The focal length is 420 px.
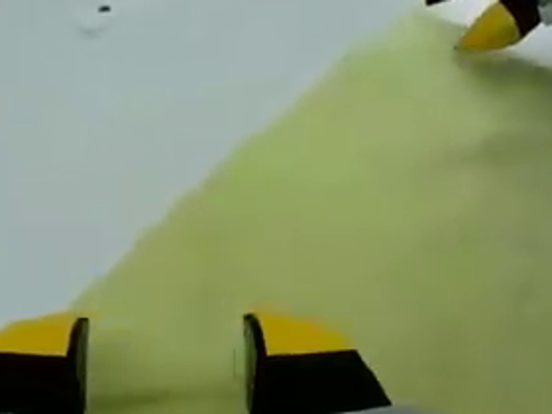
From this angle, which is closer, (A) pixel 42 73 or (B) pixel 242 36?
(A) pixel 42 73

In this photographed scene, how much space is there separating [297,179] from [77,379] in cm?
13.2

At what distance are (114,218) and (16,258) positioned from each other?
0.047 m

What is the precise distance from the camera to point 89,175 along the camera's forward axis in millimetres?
181

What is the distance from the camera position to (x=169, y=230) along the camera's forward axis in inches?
6.59

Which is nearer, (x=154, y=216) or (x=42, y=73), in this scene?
(x=154, y=216)

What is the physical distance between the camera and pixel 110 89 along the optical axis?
21.9 centimetres

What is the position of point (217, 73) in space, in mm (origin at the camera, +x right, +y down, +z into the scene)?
(-34, -79, 238)

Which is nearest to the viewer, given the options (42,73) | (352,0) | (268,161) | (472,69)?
(268,161)

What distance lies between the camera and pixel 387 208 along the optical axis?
0.606ft

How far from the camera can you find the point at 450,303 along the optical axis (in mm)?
158

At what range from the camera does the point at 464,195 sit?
19.4 cm

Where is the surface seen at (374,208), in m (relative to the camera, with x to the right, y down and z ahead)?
(0.044, 0.002, 0.184)

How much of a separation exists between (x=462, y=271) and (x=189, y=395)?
0.119m

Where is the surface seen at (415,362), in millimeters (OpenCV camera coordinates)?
(53, 57, 140)

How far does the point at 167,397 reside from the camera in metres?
0.122

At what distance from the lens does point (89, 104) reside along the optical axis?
8.24 inches

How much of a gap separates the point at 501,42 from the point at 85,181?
0.264 m

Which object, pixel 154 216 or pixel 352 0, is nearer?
pixel 154 216

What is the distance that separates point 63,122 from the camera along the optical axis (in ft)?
0.653

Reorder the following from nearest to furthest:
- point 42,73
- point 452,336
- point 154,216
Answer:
point 452,336, point 154,216, point 42,73

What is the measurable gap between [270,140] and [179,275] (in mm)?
84

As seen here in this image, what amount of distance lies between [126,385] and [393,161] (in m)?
0.155
